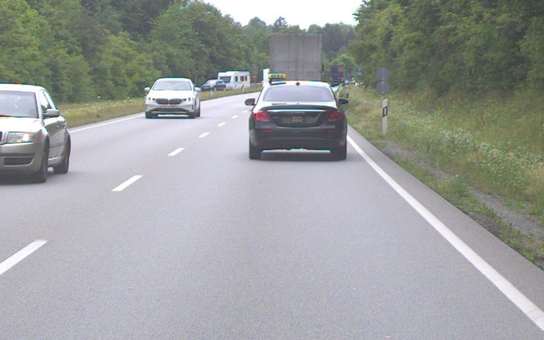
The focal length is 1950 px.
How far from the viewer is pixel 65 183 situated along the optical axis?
27.9m

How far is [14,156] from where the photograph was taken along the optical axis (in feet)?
94.1

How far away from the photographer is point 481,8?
2838 inches

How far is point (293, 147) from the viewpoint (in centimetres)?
3469

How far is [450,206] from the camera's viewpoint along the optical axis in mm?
22934

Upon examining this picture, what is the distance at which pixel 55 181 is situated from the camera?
2789 centimetres

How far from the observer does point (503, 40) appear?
213 ft

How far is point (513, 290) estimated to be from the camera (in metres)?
14.1

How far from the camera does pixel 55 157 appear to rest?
2878 centimetres
